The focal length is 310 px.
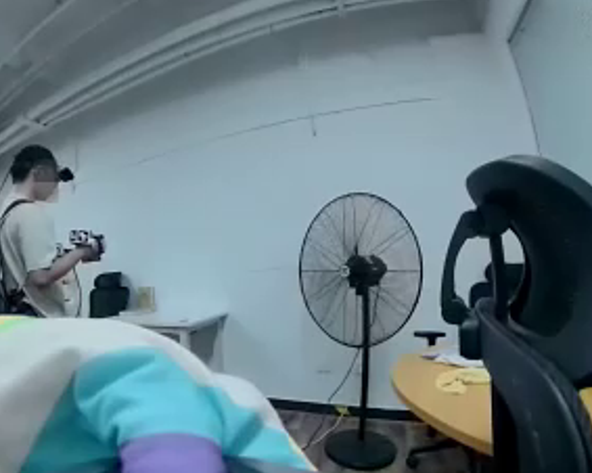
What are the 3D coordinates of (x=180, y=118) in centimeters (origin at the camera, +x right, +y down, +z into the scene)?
(-91.2, -103.3, 252.8)

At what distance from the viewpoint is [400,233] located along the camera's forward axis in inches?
64.67

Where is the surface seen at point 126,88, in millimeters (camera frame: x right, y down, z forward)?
(-1296, -1282, 2288)

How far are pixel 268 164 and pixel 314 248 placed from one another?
0.901 m

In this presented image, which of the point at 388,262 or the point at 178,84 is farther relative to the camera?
the point at 178,84

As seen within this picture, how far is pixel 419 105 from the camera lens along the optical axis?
7.030 ft

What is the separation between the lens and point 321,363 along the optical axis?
2.128 metres

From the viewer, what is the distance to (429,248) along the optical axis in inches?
81.03

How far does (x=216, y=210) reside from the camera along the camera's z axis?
239.6cm

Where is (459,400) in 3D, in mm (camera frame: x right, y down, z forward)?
(414, 367, 704)

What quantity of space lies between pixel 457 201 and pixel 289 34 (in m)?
1.687

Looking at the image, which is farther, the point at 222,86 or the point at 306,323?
the point at 222,86

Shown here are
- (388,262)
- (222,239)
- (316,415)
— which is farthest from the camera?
(222,239)

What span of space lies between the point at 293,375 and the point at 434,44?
8.200 ft

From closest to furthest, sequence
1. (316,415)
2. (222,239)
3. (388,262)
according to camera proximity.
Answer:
1. (388,262)
2. (316,415)
3. (222,239)

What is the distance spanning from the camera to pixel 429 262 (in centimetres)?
205.0

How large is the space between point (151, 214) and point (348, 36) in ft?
6.804

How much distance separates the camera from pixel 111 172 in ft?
8.702

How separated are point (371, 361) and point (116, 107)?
312.6 centimetres

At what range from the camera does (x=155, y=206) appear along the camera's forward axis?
99.00 inches

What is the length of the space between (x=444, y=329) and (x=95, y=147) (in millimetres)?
3355

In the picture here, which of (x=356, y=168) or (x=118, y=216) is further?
(x=118, y=216)

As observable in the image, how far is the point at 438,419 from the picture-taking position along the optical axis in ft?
2.010
